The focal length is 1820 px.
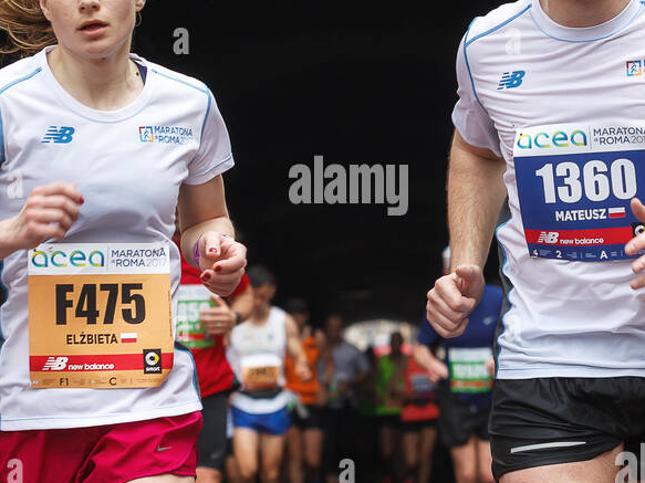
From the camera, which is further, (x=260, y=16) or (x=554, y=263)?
(x=260, y=16)

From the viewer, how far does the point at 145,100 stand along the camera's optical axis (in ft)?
15.0

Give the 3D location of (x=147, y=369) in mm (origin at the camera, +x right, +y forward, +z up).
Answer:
(-430, 4480, -316)

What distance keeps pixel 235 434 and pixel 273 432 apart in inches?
12.5

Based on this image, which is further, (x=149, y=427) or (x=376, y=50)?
(x=376, y=50)

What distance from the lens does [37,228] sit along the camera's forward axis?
412cm

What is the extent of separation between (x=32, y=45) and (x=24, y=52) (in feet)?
0.41

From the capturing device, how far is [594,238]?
4389mm

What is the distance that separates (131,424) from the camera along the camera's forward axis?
4.41 meters

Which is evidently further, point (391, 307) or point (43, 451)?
point (391, 307)

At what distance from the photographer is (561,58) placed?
449 centimetres

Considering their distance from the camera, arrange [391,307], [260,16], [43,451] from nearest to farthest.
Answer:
[43,451], [260,16], [391,307]

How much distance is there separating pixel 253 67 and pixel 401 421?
7409 mm

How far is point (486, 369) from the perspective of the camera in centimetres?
1284

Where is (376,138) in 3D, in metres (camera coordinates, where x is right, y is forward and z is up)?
(1.09, 36.39, 2.06)

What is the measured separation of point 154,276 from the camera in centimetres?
453

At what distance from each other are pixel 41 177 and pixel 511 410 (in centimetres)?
128

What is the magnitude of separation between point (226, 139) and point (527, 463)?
1.22 metres

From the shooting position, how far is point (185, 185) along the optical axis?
4873 millimetres

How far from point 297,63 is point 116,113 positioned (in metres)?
24.4

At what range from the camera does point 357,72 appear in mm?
30192

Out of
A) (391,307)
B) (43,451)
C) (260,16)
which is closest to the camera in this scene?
(43,451)

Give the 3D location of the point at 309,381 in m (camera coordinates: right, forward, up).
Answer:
(-0.13, 18.24, -1.41)
